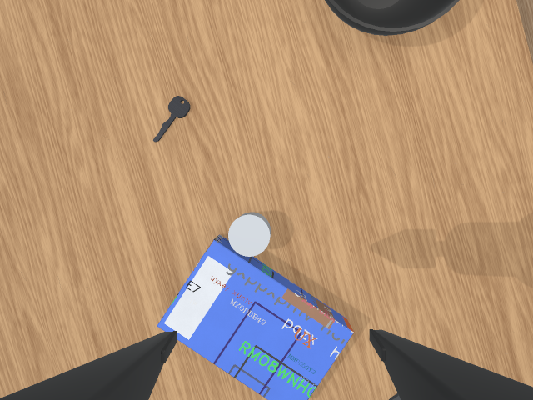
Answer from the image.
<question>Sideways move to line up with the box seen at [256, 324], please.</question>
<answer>left by 0.5 in</answer>
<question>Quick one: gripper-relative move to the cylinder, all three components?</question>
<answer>left by 0.8 in, up by 0.6 in and forward by 6.4 in</answer>
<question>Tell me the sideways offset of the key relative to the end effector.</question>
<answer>left by 3.7 in</answer>
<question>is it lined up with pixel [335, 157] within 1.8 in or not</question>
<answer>no</answer>
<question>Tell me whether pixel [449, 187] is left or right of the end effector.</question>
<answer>right</answer>
